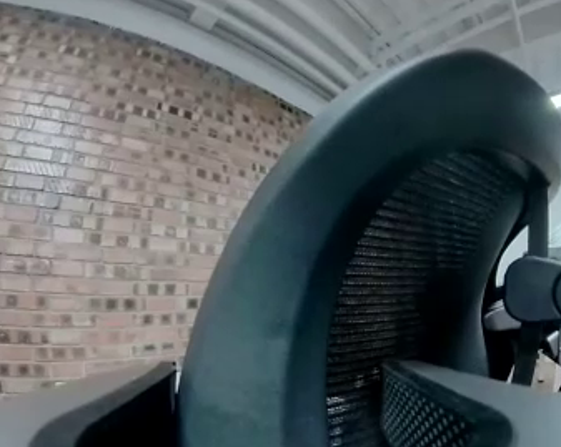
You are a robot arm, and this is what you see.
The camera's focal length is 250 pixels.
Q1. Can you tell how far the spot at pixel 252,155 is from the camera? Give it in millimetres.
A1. The spot at pixel 252,155 sits about 1394 millimetres away.

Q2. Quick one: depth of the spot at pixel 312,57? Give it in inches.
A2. The camera is 58.3 inches from the spot at pixel 312,57.

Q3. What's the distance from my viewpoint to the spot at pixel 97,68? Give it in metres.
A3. I'd estimate 0.913 metres.

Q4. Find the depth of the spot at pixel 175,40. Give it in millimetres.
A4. Looks like 1205 millimetres.

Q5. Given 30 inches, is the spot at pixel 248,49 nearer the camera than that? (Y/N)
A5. N

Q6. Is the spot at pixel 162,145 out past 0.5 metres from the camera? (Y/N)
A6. Y

